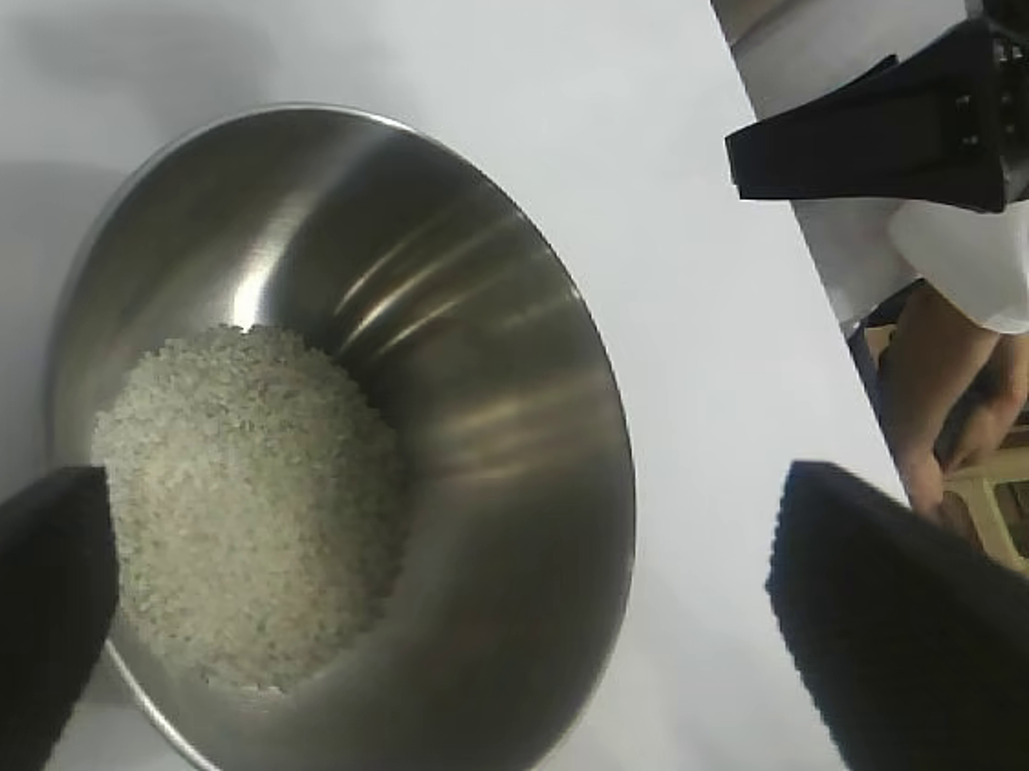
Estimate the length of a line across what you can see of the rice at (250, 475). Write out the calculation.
True size ≈ 13.6 cm
Opposite edges: (223, 326), (290, 686)
Size in pixels = √((290 - 223)² + (686 - 326)²) = 366 px
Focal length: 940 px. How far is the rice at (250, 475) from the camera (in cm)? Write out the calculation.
Distance = focal length · true size / size in pixels = 940 · 13.6 / 366 = 34.9 cm
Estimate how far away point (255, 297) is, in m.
0.379
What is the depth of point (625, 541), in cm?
34.5
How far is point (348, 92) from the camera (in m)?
0.483
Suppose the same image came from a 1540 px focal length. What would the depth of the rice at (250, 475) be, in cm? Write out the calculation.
Distance = focal length · true size / size in pixels = 1540 · 13.6 / 366 = 57.2 cm
